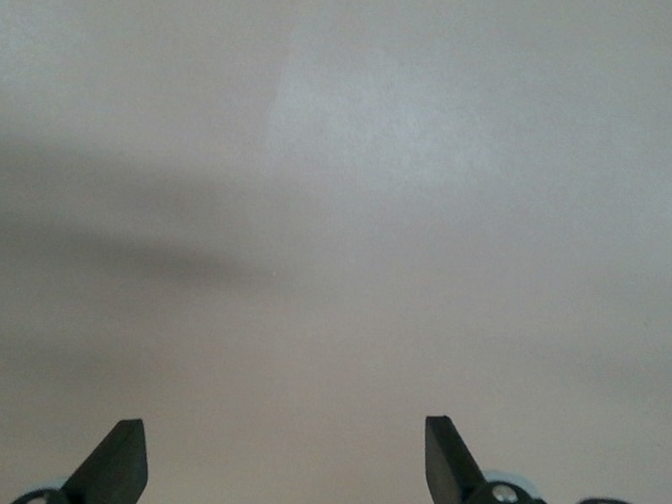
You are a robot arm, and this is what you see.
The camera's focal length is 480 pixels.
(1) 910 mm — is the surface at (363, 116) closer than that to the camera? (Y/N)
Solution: Y
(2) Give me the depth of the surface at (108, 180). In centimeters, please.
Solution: About 46.3 cm
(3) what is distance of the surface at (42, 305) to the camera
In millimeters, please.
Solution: About 480 mm
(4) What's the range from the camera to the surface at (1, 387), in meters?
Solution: About 0.493 m
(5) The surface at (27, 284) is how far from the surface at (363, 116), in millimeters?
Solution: About 384 mm
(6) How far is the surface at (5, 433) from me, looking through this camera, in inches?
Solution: About 19.8 in
